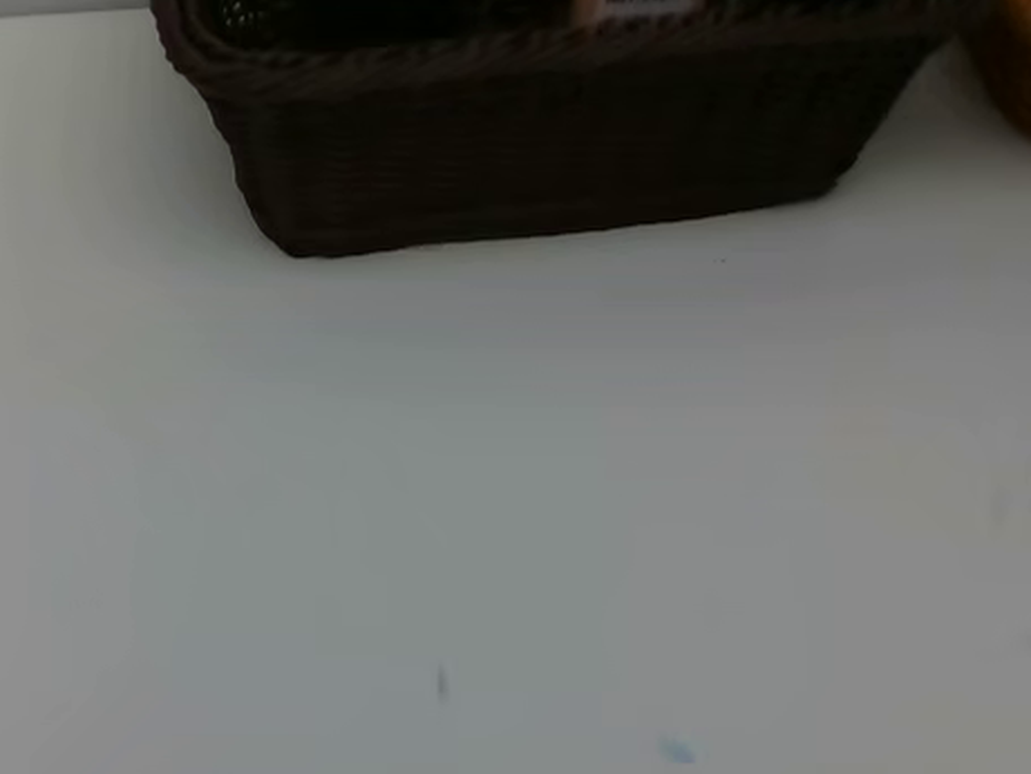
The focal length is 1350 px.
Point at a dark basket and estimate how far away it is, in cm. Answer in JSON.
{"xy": [540, 121], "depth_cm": 48.6}
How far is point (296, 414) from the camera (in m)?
0.487
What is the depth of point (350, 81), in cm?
45.0
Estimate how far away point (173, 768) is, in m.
0.404
